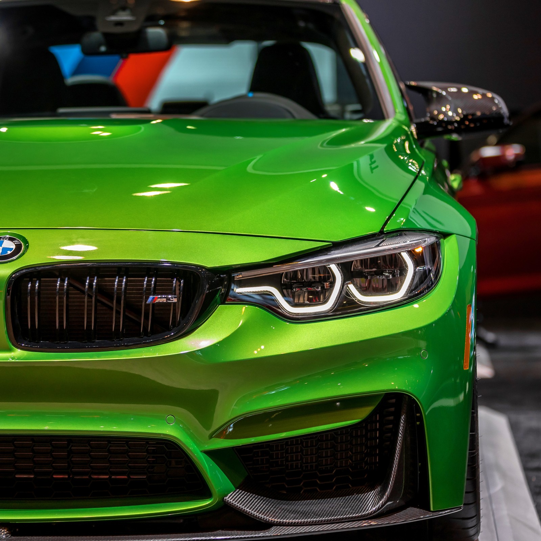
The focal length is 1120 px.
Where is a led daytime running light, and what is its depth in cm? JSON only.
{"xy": [300, 309], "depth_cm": 197.9}
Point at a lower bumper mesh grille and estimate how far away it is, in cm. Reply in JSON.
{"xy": [335, 470], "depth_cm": 200.3}
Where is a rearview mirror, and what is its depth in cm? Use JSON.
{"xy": [459, 110], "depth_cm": 282.5}
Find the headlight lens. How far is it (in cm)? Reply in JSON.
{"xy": [344, 277], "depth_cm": 200.4}
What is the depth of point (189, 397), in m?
1.925
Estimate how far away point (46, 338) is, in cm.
198.5
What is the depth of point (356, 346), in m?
1.935
